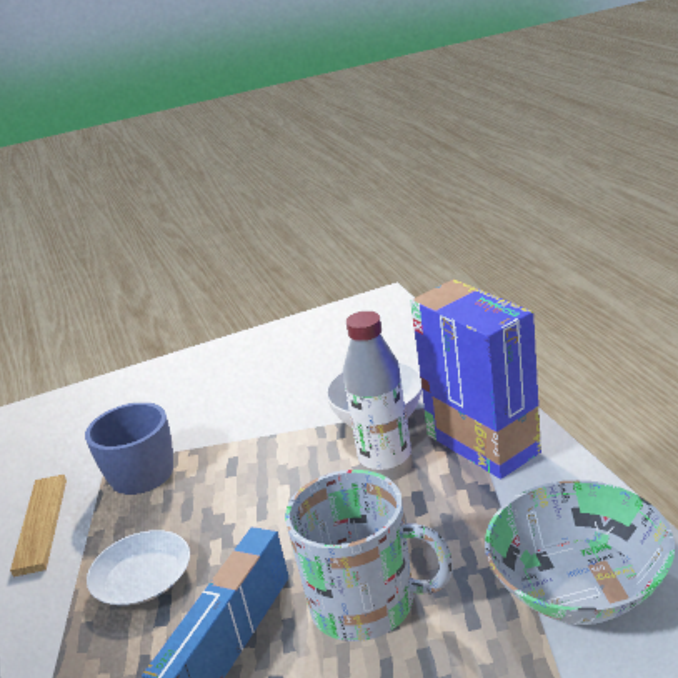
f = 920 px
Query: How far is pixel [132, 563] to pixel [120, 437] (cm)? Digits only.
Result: 16.2
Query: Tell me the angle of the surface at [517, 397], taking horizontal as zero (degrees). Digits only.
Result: 90
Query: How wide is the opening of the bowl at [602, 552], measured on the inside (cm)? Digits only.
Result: 13.3
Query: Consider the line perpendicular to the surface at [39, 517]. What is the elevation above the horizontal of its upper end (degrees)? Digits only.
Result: 90
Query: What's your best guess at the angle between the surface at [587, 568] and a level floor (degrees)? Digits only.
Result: 0
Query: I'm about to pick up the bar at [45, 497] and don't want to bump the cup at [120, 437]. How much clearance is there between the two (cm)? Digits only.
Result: 4.2
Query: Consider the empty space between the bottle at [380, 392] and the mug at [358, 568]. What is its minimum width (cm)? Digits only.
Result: 10.0
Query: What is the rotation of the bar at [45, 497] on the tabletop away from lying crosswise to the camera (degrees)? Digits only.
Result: 83
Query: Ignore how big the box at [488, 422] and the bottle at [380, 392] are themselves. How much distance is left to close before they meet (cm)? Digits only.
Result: 3.1
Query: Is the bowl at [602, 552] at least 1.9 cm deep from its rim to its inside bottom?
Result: yes
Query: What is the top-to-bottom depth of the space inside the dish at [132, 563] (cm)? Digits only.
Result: 1.1
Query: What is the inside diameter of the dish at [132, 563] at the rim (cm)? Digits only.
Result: 8.2
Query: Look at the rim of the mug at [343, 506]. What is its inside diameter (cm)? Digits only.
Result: 7.9
